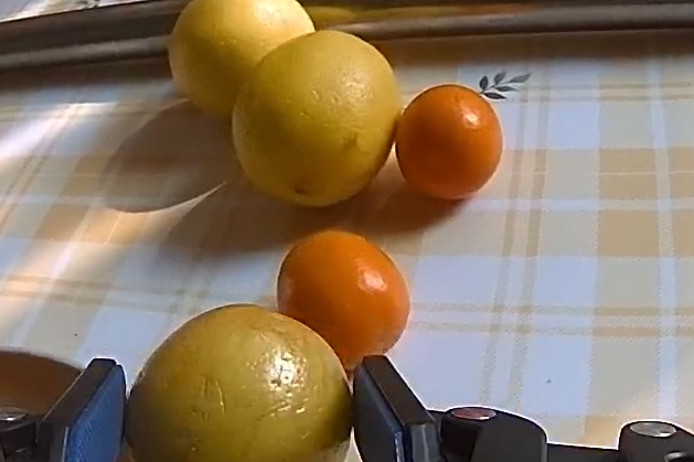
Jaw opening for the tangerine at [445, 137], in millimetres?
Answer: Approximately 34 millimetres
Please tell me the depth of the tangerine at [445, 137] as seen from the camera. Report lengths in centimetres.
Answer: Approximately 24.8 centimetres
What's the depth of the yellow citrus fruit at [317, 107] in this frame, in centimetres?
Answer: Approximately 25.0 centimetres
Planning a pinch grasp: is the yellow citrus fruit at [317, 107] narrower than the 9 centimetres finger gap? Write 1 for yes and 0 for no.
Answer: 1
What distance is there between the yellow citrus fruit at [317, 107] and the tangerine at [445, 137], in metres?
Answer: Approximately 0.040 metres
